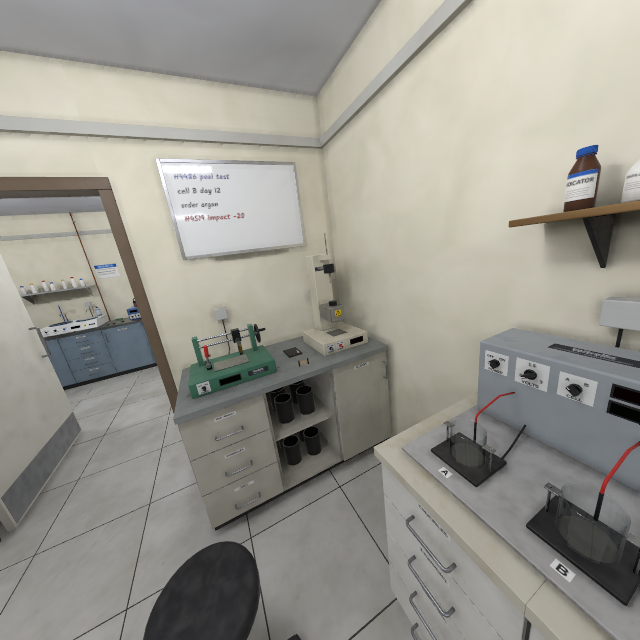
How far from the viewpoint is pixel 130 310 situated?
155.32 inches

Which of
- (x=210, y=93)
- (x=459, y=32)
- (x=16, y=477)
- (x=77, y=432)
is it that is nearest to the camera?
(x=459, y=32)

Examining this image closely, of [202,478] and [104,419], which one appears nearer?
[202,478]

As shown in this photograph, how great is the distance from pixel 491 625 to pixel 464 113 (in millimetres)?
1580

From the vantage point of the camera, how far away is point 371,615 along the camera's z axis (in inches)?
41.38

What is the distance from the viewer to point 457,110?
96.6 centimetres

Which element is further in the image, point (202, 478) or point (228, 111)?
point (228, 111)

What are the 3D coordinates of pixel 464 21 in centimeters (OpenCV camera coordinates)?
(52.3, -108.0, 87.8)

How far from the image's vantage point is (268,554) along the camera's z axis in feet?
4.324

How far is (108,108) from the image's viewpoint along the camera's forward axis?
1339 millimetres

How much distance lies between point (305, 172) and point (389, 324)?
1319 millimetres

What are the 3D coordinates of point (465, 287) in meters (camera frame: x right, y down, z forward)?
(0.663, -0.148, 1.105)

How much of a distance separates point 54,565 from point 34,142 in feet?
7.669

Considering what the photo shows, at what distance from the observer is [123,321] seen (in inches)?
156.97

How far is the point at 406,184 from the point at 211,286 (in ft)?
4.559

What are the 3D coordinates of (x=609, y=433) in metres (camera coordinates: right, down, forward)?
(0.731, 0.286, 0.612)

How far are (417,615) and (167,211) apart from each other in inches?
90.66

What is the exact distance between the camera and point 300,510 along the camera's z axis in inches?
59.96

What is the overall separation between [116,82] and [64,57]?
0.670 ft

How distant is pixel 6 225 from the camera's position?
3570mm

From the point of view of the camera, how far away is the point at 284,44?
1.321 meters

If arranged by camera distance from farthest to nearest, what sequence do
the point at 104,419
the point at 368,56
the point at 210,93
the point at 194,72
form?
the point at 104,419, the point at 210,93, the point at 194,72, the point at 368,56
